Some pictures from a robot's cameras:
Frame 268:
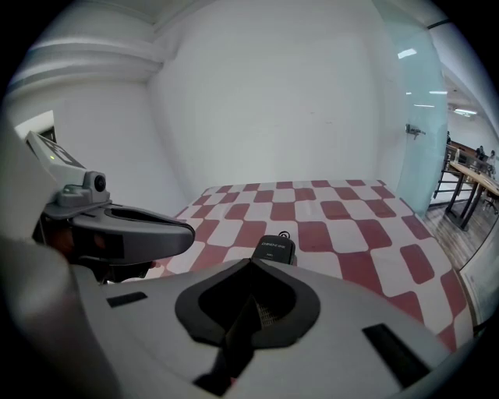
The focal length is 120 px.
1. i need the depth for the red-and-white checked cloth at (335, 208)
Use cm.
That's 27.2 cm.
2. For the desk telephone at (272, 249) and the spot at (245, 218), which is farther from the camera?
Looks like the spot at (245, 218).
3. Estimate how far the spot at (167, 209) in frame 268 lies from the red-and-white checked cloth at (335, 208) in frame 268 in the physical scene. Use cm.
roughly 150.4 cm
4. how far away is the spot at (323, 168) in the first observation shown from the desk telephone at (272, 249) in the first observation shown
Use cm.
Somewhere around 98.4 cm.
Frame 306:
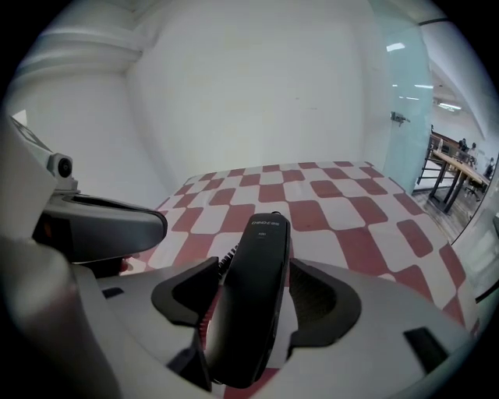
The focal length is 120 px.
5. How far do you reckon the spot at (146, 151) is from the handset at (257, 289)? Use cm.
About 159.9 cm, straight-line.
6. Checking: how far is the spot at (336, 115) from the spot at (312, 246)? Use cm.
Straight line: 105.2 cm.
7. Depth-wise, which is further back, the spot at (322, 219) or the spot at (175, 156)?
The spot at (175, 156) sits farther back.
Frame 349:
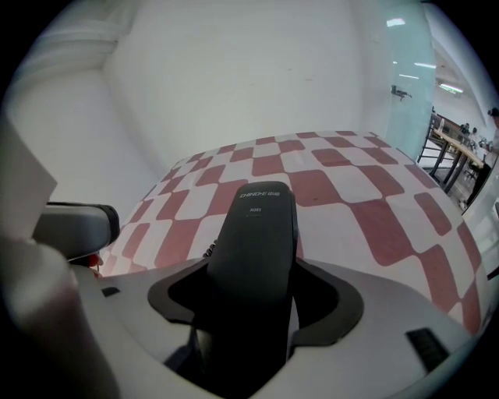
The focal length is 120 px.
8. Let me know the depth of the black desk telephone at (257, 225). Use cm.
Maybe 9.7 cm.
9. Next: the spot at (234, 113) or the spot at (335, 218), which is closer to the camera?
The spot at (335, 218), it seems.
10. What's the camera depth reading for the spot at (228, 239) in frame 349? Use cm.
Roughly 9.7 cm.
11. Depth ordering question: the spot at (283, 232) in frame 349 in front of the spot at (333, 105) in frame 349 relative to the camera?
yep
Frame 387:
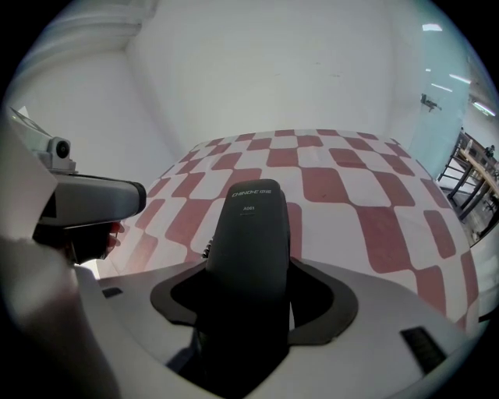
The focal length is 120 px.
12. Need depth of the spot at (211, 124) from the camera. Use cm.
Looks like 88.8 cm.
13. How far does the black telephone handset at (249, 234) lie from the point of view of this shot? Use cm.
The black telephone handset at (249, 234) sits about 8.5 cm away.
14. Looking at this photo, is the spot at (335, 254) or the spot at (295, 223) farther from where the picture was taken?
The spot at (295, 223) is farther.
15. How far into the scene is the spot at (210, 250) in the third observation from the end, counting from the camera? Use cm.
Around 18.7 cm.
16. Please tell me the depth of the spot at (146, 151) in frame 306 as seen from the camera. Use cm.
It's about 100.1 cm away.
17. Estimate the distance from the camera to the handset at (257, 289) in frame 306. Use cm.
Maybe 9.1 cm.
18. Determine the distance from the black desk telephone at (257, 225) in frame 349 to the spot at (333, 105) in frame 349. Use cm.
approx 82.4 cm
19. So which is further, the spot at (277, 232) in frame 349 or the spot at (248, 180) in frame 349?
Farther: the spot at (248, 180) in frame 349
